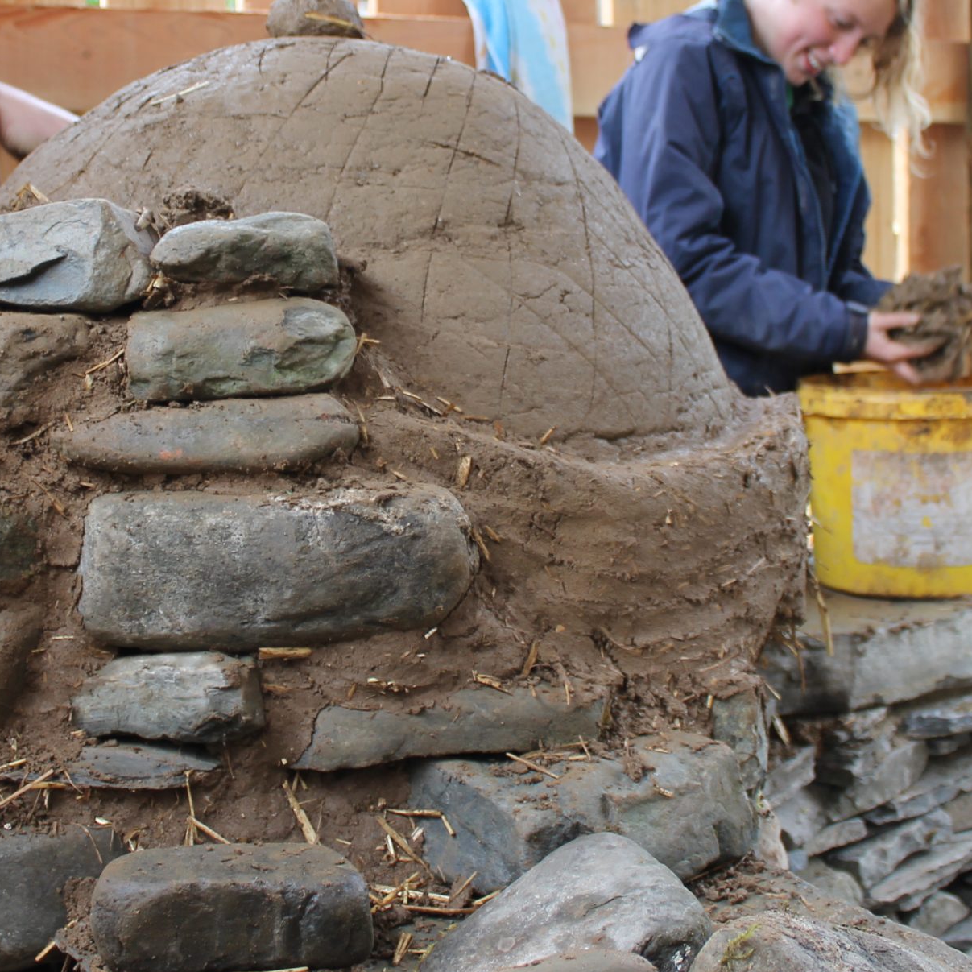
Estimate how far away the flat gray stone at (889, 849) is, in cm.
305.7
